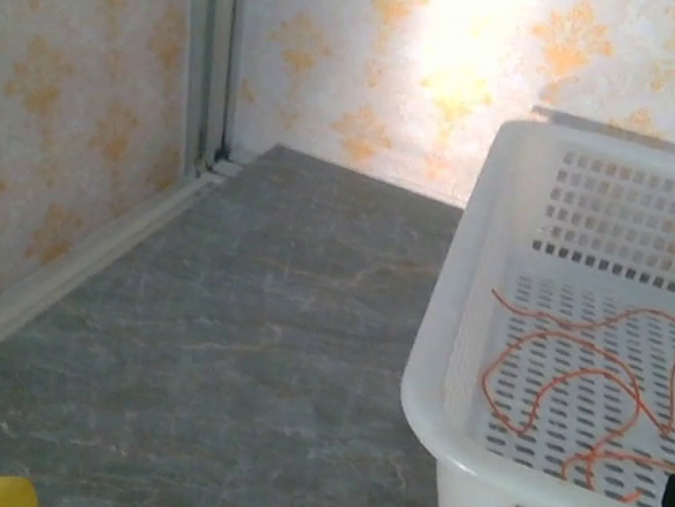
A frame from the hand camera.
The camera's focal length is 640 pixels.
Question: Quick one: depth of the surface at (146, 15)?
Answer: 49.4 centimeters.

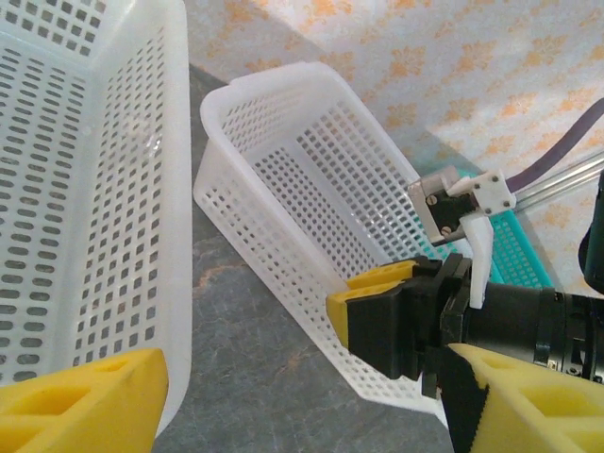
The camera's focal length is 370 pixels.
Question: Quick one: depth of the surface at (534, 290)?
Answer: 21.1 centimeters.

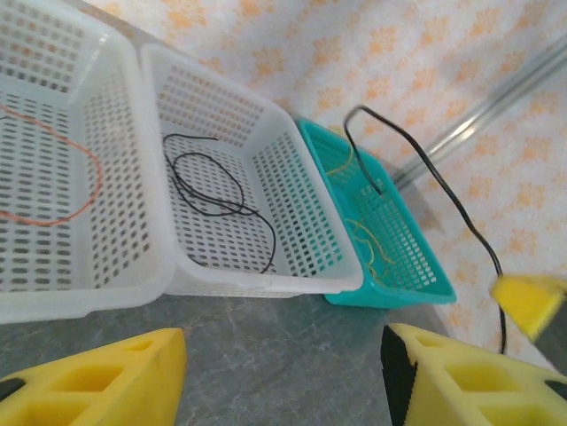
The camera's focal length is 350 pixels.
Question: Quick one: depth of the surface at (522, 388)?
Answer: 6.0 centimeters.

